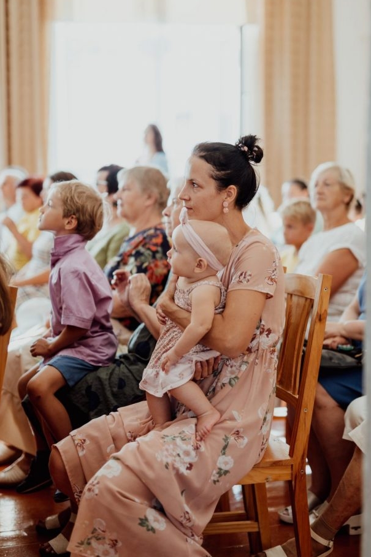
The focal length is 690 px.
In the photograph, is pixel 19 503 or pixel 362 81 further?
pixel 362 81

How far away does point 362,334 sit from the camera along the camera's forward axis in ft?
8.16

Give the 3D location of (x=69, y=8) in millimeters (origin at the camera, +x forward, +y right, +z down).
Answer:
(6576, -1107, -2584)

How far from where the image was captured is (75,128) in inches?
272

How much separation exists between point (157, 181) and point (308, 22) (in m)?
4.95

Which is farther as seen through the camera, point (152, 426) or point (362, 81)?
point (362, 81)

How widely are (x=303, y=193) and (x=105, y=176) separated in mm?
2273

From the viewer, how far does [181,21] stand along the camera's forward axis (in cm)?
688

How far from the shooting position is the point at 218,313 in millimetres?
1757

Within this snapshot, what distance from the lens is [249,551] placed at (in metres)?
2.25

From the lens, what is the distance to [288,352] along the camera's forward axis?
2075 mm

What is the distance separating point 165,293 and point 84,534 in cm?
67

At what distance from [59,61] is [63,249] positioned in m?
4.91

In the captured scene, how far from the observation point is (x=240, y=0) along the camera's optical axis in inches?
273

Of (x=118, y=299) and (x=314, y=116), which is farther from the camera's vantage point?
(x=314, y=116)

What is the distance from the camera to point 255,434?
1731 millimetres

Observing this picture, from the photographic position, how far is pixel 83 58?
270 inches

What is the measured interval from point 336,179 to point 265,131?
402cm

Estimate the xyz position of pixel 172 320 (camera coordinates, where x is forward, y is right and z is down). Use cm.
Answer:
(183, -4, 11)

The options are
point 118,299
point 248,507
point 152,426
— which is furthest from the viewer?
point 118,299

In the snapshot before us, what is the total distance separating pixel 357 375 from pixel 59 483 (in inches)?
43.8

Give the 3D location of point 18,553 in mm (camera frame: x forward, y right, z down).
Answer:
(2224, -538, 885)

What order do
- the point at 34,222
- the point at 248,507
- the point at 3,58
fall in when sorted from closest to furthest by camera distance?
1. the point at 248,507
2. the point at 34,222
3. the point at 3,58
